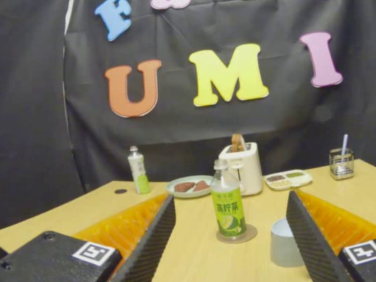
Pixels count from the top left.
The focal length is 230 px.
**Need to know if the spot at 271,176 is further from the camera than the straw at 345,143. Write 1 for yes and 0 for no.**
1

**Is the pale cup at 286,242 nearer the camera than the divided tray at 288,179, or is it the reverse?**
the pale cup

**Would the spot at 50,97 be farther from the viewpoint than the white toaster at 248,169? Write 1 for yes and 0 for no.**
1

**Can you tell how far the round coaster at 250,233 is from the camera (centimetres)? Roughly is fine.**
approximately 48 cm

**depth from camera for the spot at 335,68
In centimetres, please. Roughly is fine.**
approximately 83 cm

